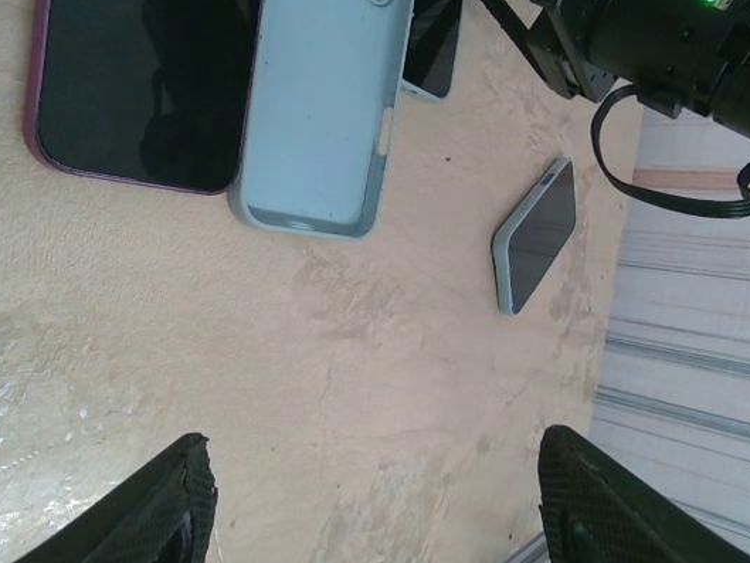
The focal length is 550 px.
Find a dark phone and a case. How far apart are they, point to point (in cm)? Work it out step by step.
Dark phone: pixel (149, 9), depth: about 17.1 cm
Case: pixel (332, 40), depth: about 24.1 cm
Offset in the image plane: about 5.6 cm
Depth offset = 24.1 - 17.1 = 7.0 cm
Total distance = sqrt(offset in the image plane^2 + depth offset^2) = sqrt(5.6^2 + 7.0^2) = 9.0 cm
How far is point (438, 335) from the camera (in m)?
0.355
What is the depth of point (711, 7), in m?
0.192
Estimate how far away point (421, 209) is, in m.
0.321
